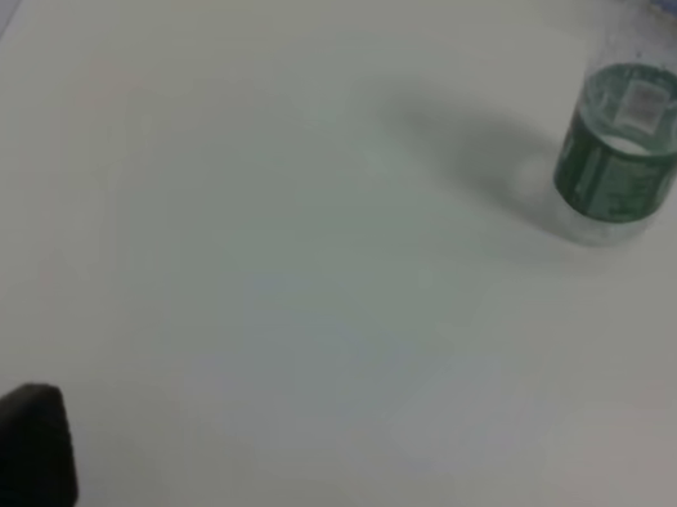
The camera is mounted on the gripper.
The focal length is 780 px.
farther target (pixel <609, 8>, pixel <112, 197>): pixel <609, 8>
pixel <433, 103> distance from lens: 49.4 cm
farther item, pixel <310, 166> vs pixel <53, 363>: pixel <310, 166>
pixel <479, 426> depth value: 35.6 cm
lens-to-pixel <610, 93> distance: 35.0 cm
